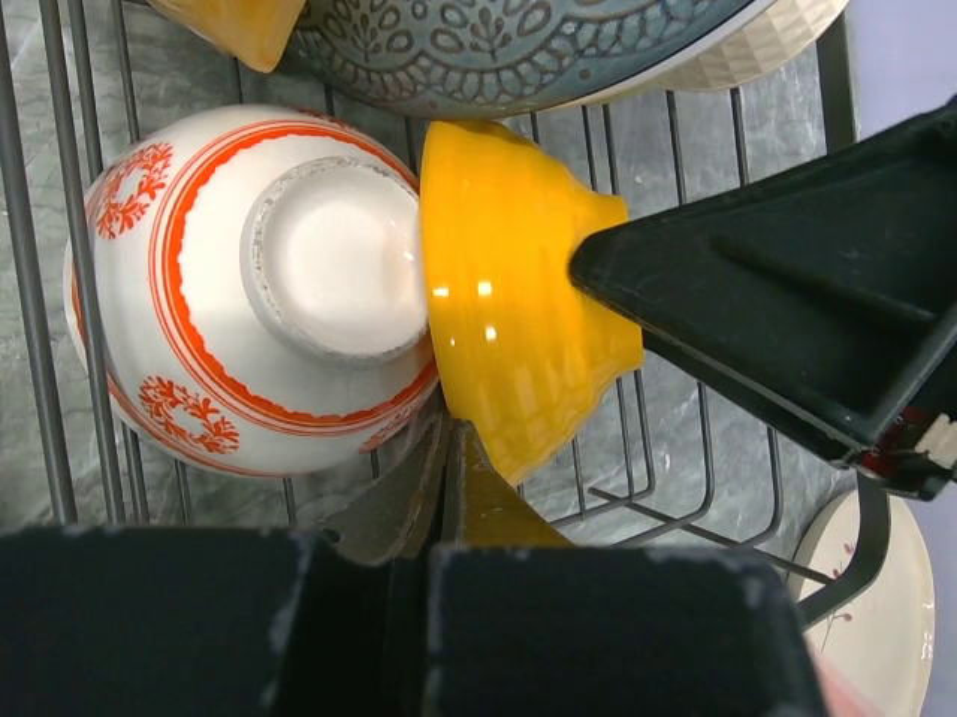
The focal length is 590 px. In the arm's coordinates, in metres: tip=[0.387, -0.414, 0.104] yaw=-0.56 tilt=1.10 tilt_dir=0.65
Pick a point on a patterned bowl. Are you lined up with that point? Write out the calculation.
Patterned bowl: at (423, 59)
Where the gripper would land, going straight down: (331, 426)
Error right in the picture: about -0.014 m (measured in the arm's xy plane; from this camera angle, the point appears right of the landing spot)
Error up in the picture: about 0.094 m
Picture right, in the arm's axes = (cos(yaw), sin(yaw)) = (cos(-0.56), sin(-0.56)) = (0.847, -0.531)
Picture up, in the arm's axes = (-sin(yaw), cos(yaw)) = (0.531, 0.847)
Move = error right * picture right + error up * picture up = -0.014 * (0.847, -0.531) + 0.094 * (0.531, 0.847) = (0.038, 0.087) m
Target = tip + move = (0.387, -0.414) + (0.038, 0.087) = (0.425, -0.327) m
Length of the move = sqrt(0.038^2 + 0.087^2) = 0.095 m
Lined up (within 0.02 m)? 0.095 >= 0.02, so no
